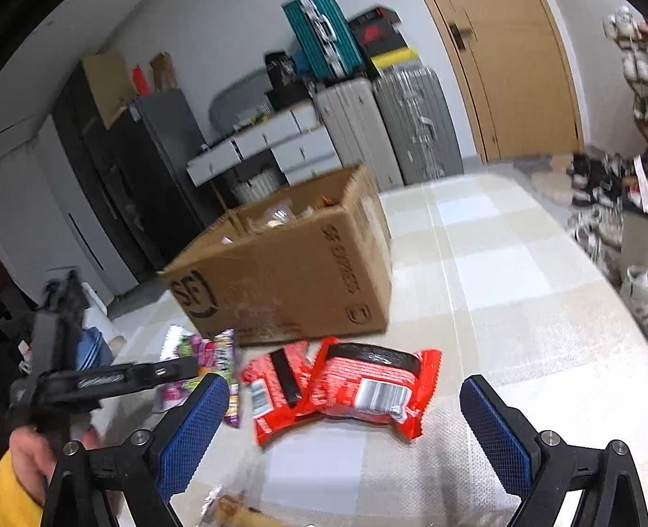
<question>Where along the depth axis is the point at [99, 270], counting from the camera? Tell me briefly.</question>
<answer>The point at [99, 270] is at a depth of 2.96 m.</answer>
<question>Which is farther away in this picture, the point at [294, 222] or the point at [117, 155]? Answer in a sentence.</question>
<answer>Of the point at [294, 222] and the point at [117, 155], the one sitting further away is the point at [117, 155].</answer>
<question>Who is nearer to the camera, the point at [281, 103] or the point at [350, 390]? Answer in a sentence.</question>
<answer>Of the point at [350, 390] and the point at [281, 103], the one nearer the lens is the point at [350, 390].</answer>
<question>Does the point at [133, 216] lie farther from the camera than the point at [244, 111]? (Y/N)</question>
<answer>Y</answer>
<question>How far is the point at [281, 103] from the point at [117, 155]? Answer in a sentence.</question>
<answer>The Euclidean distance from the point at [281, 103] to the point at [117, 155] measures 1.67 m.</answer>
